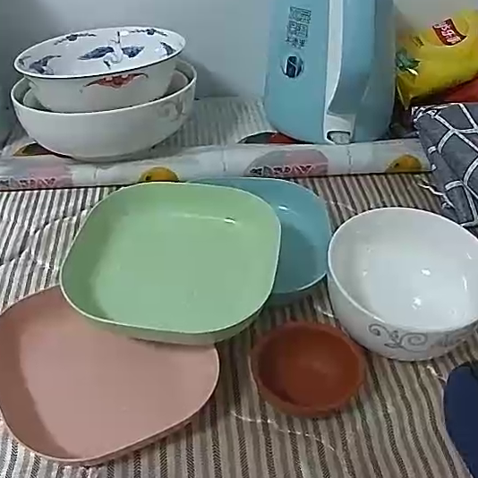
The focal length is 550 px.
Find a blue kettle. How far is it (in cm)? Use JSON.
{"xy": [331, 27], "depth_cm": 50.5}
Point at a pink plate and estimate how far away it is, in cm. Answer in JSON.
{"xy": [82, 395], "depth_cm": 33.9}
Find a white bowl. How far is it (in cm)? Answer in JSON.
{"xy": [411, 281], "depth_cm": 40.0}
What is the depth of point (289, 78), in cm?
55.3
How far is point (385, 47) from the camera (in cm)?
53.5
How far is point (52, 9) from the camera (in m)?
0.61
